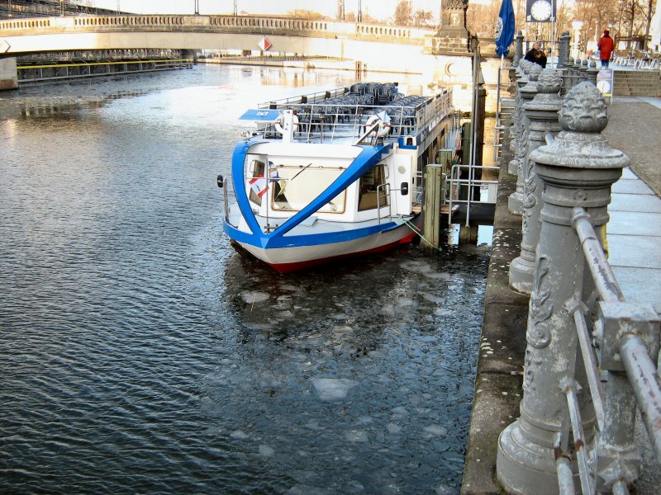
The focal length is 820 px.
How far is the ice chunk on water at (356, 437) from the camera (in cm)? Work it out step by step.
Opposite edges: (345, 436), (367, 436)
True span ≈ 27.2 cm
Span in pixels = 367 - 345 = 22 px
Depth = focal length · true span / span in pixels = 820 · 27.2 / 22 = 1013.8 cm
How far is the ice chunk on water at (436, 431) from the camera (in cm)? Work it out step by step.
Opposite edges: (423, 427), (447, 432)
True span ≈ 29.4 cm
Span in pixels = √((447 - 423)² + (432 - 427)²) = 25 px
Depth = focal length · true span / span in pixels = 820 · 29.4 / 25 = 964.3 cm
